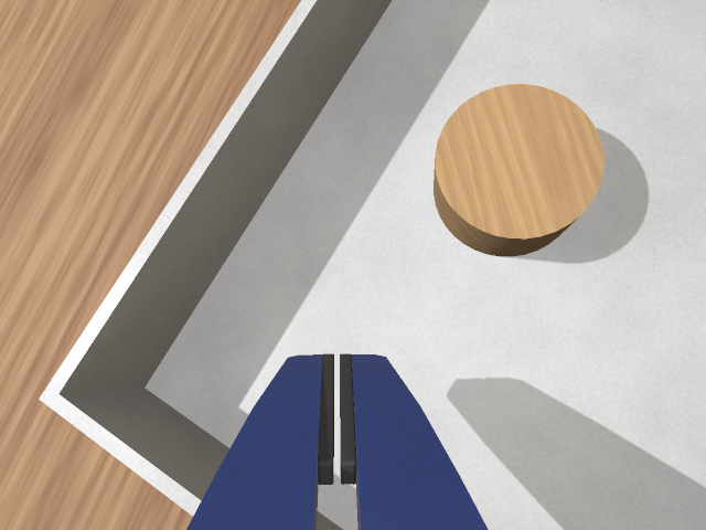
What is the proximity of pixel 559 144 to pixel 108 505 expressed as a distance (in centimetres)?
15.4

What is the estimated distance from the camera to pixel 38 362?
15.9 cm

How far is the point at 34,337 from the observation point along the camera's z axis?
0.161 meters

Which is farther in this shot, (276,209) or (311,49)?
(276,209)

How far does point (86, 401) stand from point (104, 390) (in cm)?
1.2

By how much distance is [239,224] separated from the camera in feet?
0.492

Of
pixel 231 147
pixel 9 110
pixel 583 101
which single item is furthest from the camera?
pixel 9 110

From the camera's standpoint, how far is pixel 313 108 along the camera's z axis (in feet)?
0.503

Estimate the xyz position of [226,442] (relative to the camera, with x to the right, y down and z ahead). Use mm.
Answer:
(-34, 48, 144)

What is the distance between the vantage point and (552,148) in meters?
0.126

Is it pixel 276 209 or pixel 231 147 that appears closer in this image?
pixel 231 147

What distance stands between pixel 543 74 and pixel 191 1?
116 mm

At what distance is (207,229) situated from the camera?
13.5cm

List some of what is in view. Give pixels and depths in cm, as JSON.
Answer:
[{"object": "tray", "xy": [375, 266], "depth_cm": 14.8}, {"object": "cylinder", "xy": [515, 169], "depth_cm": 12.7}]

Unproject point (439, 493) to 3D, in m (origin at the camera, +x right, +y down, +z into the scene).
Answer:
(0.012, 0.030, 0.071)

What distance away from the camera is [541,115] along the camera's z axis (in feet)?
0.421

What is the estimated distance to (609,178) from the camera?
0.144m

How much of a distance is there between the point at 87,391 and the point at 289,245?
6.3cm
